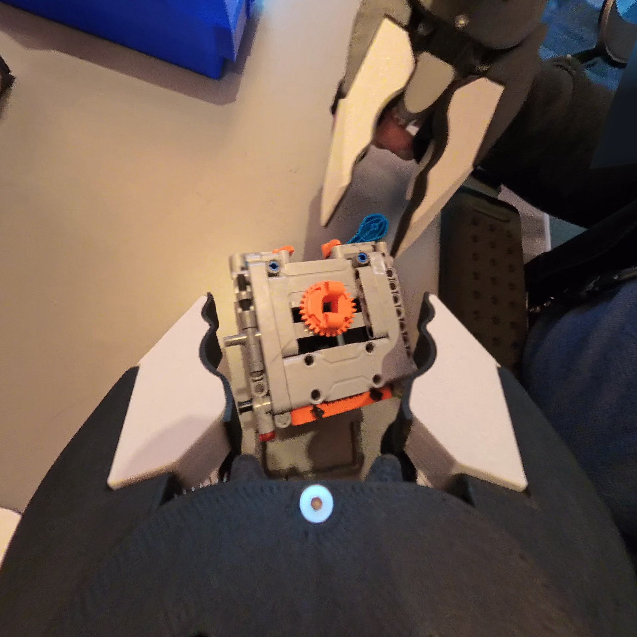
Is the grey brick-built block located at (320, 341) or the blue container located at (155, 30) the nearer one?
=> the grey brick-built block
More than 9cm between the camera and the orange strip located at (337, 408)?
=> yes
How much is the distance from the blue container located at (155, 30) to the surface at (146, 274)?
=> 21.3cm
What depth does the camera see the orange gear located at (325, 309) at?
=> 14.4cm
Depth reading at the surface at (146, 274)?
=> 21.2cm
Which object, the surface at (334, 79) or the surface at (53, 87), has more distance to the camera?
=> the surface at (334, 79)
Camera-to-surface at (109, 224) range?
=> 21.3cm
